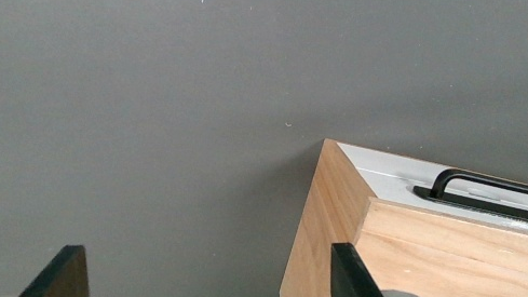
The left/right gap between the gripper fingers and the handle near (503, 183) measures 29 centimeters to the right.
The gripper's remaining advance to be level with the handle near (503, 183) is 27 centimeters.
